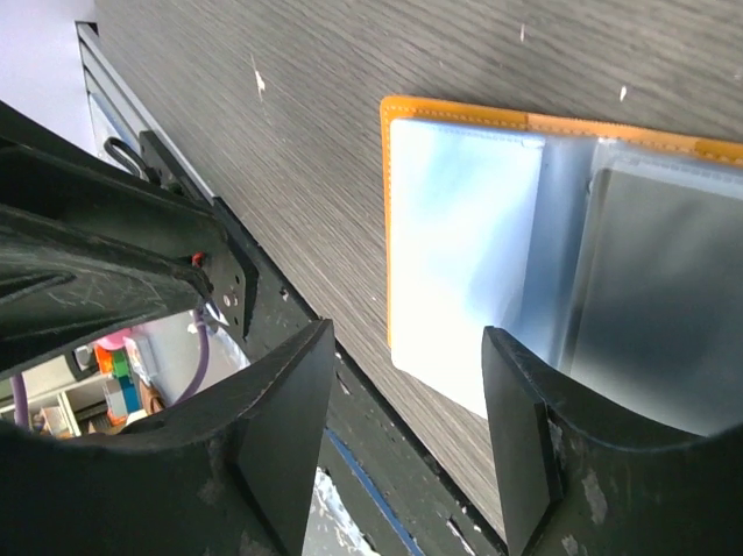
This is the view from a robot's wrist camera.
What is the distance that the fingertips are from the plain grey card at pixel column 716, row 282? Measure in millimeters. Tell me briefly.
Answer:
Roughly 82 mm.
